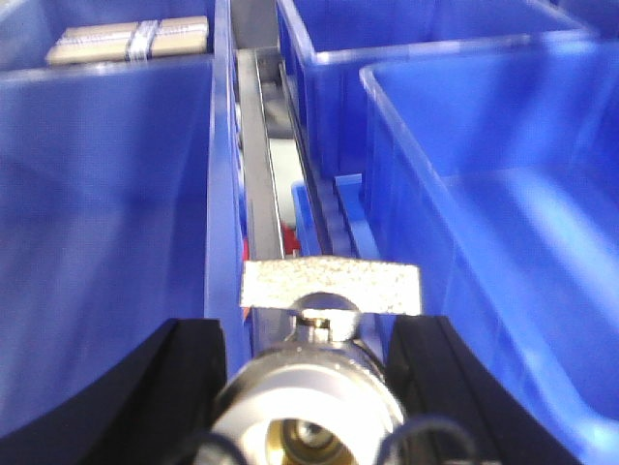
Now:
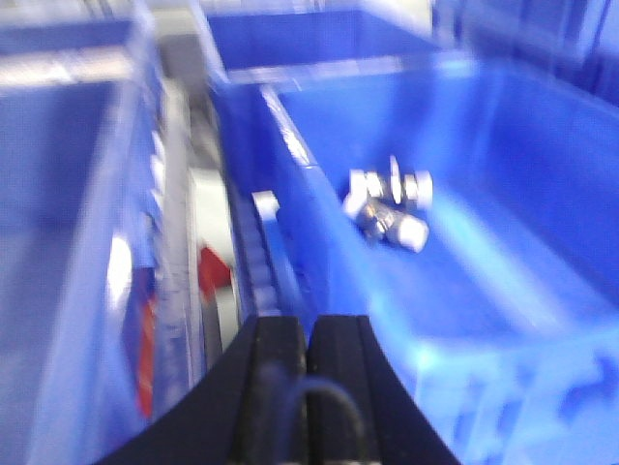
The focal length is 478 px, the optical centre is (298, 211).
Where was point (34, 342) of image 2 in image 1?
[135, 327]
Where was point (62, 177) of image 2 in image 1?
[152, 157]
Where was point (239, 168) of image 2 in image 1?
[323, 149]
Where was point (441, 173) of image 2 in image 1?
[540, 159]
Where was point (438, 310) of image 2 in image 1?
[540, 320]
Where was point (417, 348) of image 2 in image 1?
[587, 424]
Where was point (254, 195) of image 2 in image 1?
[337, 178]
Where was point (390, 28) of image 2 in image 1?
out of view
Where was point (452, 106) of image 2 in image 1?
[562, 89]
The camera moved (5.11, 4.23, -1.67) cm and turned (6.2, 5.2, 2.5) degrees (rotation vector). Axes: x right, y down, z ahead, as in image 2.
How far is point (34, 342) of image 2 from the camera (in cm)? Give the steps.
Match in image 1: (135, 327)
Lens distortion: small
Corrected for the turn = (135, 327) rotated by (-6.2, -5.2, -2.5) degrees = (85, 398)
Disparity in y = 398 - 342 = 56 px
Pixels from centre = 398 - 211 = 187 px
Depth = (focal length * move down - pixels from centre * move ahead) / disparity = (478 * 4.23 - 187 * (-1.67)) / 56 = (2021.94 - (-312.29)) / 56 = 2334.23 / 56 = 41.7 cm
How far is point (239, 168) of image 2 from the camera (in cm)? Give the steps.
Match in image 1: (323, 149)
Lens distortion: small
Corrected for the turn = (323, 149) rotated by (-6.2, -5.2, -2.5) degrees = (278, 201)
Disparity in x = 278 - 239 = 39 px
Pixels from centre = 278 - 298 = -20 px
Depth = (focal length * move right - pixels from centre * move ahead) / disparity = (478 * 5.11 - (-20) * (-1.67)) / 39 = (2442.58 - 33.4) / 39 = 2409.18 / 39 = 61.8 cm
